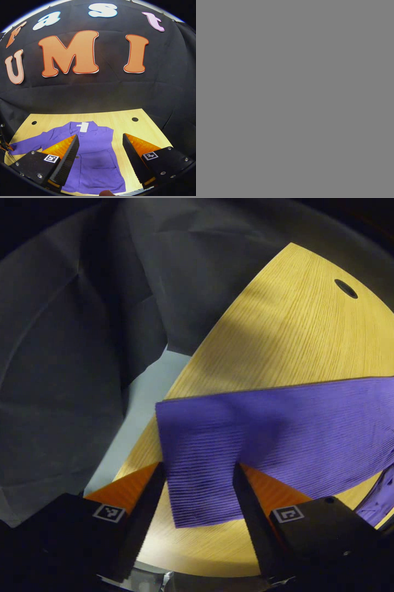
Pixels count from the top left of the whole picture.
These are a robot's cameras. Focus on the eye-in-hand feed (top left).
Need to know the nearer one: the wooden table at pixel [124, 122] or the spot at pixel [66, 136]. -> The spot at pixel [66, 136]
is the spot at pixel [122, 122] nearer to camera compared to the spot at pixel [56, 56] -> No
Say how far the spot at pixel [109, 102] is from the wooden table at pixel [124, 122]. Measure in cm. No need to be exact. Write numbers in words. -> Twenty centimetres
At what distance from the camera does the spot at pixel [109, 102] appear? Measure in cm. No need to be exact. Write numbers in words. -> Sixty-six centimetres
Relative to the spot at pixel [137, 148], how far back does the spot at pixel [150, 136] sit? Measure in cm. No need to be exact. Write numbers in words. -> Thirty-four centimetres
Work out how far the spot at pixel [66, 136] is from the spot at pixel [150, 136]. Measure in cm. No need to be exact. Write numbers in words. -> Fifty-two centimetres
